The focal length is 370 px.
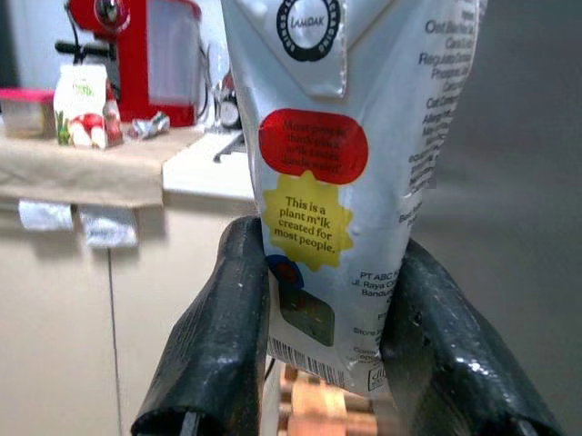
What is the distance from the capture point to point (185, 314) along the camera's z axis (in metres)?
0.06

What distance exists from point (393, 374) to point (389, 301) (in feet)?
0.05

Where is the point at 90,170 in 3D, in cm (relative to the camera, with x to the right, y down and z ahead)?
(-27.1, -5.8, 49.9)

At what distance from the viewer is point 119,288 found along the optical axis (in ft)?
1.94

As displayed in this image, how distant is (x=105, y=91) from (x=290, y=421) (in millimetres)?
501

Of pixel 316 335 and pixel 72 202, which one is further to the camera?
pixel 72 202

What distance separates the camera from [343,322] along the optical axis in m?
0.07

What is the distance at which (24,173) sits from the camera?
1.652 ft

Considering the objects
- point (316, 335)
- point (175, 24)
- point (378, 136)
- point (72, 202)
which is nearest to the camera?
point (378, 136)

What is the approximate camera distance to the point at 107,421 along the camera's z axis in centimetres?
69.9

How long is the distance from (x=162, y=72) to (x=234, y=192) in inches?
17.95

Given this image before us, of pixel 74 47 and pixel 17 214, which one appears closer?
pixel 17 214

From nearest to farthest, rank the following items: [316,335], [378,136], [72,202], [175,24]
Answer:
1. [378,136]
2. [316,335]
3. [72,202]
4. [175,24]

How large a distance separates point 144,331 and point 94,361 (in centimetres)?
12.1

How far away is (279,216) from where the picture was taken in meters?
0.07

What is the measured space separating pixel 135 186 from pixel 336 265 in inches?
19.27

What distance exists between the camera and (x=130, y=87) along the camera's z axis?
809 mm

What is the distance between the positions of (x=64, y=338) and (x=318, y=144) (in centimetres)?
72.9

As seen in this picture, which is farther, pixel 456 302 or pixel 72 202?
pixel 72 202

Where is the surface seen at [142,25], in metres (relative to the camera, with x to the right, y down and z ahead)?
(-0.307, -0.391, 0.763)

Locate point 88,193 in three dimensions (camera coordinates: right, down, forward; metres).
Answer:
(-0.277, -0.027, 0.505)

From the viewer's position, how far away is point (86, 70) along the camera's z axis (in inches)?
21.23

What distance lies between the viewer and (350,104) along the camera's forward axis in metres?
0.06
